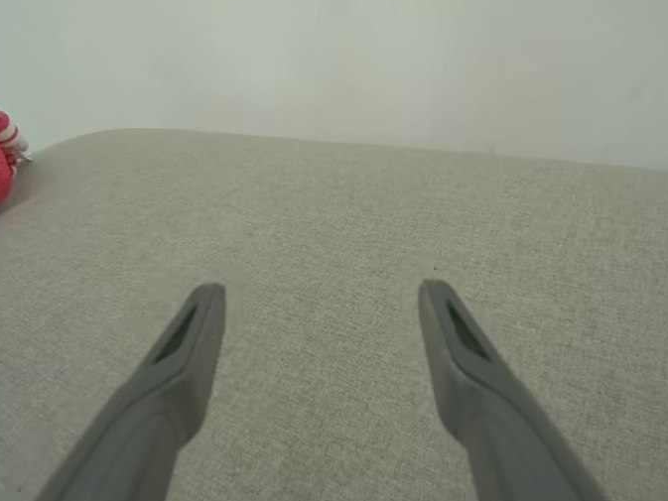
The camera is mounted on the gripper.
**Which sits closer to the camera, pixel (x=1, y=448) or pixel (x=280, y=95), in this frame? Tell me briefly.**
The nearer to the camera, of pixel (x=1, y=448) and pixel (x=280, y=95), is pixel (x=1, y=448).

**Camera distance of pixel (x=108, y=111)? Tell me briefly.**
From the lens, pixel (x=108, y=111) is about 78.5 centimetres away.

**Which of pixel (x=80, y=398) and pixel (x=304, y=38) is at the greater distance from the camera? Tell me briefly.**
Between pixel (x=80, y=398) and pixel (x=304, y=38), the greater distance from the camera belongs to pixel (x=304, y=38).

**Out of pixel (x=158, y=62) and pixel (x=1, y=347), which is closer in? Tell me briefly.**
Comparing pixel (x=158, y=62) and pixel (x=1, y=347), the smaller distance from the camera belongs to pixel (x=1, y=347).

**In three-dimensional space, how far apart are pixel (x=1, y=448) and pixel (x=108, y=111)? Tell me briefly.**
The actual distance between pixel (x=1, y=448) and pixel (x=108, y=111) is close to 70.5 centimetres.

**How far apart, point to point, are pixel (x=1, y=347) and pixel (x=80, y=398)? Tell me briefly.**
The estimated distance from pixel (x=80, y=398) to pixel (x=1, y=347) is 7.2 centimetres.

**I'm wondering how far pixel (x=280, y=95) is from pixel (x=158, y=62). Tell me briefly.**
A string stretched from pixel (x=158, y=62) to pixel (x=280, y=95) would measure 19.9 centimetres.

